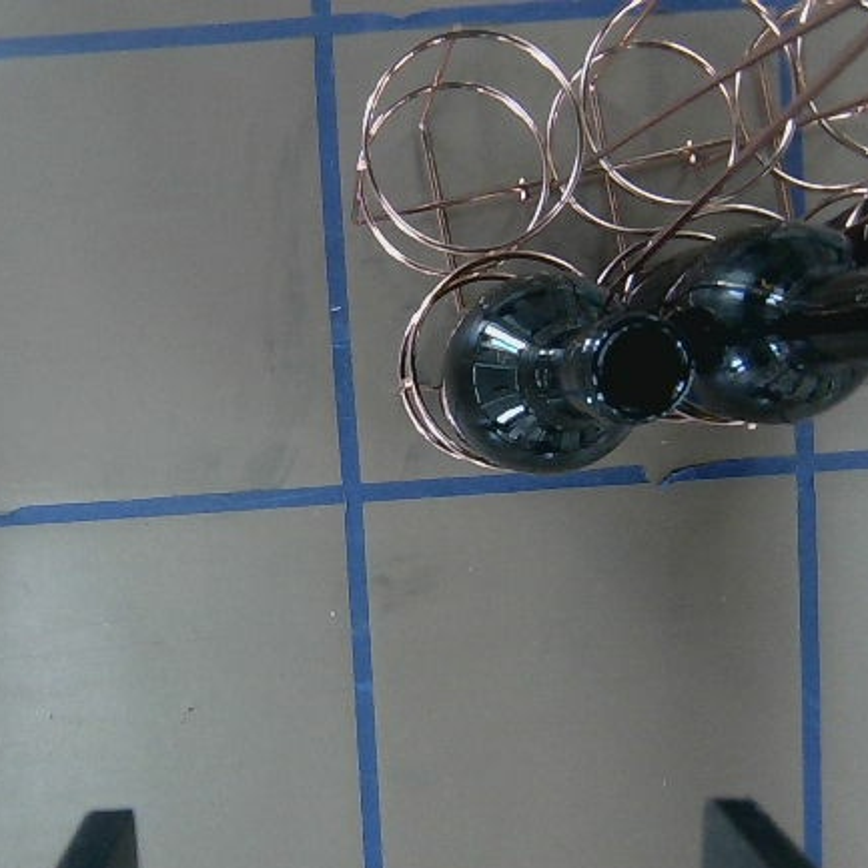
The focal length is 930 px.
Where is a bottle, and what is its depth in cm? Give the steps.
Location: (544, 345)
Endpoints: (501, 283), (610, 449)
Size in pixels = √((610 − 501)² + (449 − 283)²) = 199 px
Physical size ≈ 6.9 cm
Depth = focal length × physical size / size in pixels = 930 × 6.9 / 199 = 32.2 cm
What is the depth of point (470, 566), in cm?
48.8
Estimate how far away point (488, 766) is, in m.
0.496
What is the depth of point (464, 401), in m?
0.325
